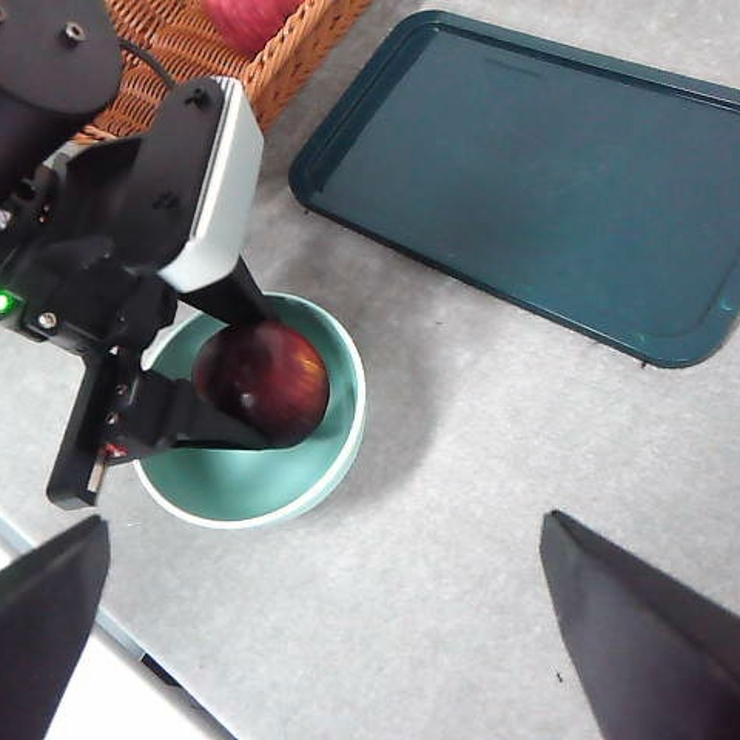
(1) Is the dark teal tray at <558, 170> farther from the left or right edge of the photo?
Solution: left
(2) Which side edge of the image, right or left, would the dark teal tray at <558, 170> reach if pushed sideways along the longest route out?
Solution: left
